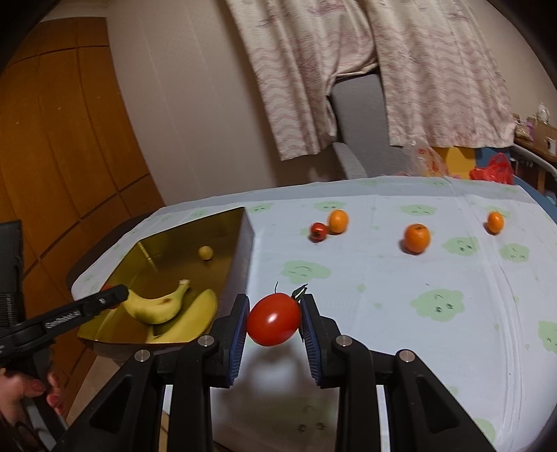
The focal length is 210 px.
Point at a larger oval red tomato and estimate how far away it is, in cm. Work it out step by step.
Pixel: (274, 320)
Edges: (255, 303), (292, 335)
Size in the image = sqrt((292 - 255)^2 + (335 - 303)^2) = 49 px
Actual size ≈ 2.6 cm
Distance from the camera = focal length * actual size / size in the image = 210 * 2.6 / 49 = 11.1 cm
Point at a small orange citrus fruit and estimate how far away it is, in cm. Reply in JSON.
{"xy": [338, 221], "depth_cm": 32.5}
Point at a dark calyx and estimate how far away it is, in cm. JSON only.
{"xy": [319, 232], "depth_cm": 32.3}
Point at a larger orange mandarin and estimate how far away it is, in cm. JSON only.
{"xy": [416, 237], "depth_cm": 23.2}
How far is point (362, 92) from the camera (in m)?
0.778
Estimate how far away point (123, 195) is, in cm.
126.0
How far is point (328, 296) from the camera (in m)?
0.237
